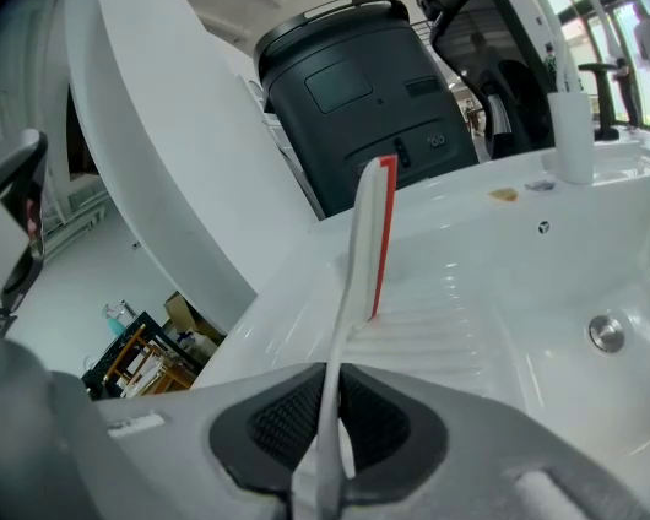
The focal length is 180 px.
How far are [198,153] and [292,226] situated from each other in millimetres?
183

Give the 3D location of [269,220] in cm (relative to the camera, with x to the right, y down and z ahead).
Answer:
(-8.6, -6.2, 27.8)

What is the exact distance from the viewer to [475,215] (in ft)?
0.58

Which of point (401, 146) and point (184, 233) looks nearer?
point (184, 233)

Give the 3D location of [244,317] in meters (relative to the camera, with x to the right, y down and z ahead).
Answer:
(-0.092, 0.064, 0.196)

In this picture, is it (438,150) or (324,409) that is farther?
(438,150)

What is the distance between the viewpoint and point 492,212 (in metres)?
0.16

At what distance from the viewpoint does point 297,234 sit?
0.33 metres

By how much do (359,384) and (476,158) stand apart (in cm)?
72.2

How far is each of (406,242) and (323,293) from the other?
124 millimetres

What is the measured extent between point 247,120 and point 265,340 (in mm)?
353

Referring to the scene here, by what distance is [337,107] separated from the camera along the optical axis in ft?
1.39

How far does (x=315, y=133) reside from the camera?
1.561ft

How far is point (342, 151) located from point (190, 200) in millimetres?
436

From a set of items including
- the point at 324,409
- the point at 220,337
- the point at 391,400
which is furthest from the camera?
the point at 220,337

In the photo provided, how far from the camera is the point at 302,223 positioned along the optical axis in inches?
13.79

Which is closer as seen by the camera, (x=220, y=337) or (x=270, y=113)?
(x=270, y=113)

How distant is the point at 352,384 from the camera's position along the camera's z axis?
82 mm

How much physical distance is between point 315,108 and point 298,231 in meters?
0.38

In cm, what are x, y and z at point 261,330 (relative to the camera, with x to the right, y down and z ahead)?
(-6.6, 7.2, 17.9)

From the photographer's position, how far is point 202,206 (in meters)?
0.19

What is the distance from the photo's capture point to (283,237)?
0.30m

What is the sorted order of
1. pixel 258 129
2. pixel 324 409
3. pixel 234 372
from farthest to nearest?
pixel 258 129 → pixel 234 372 → pixel 324 409
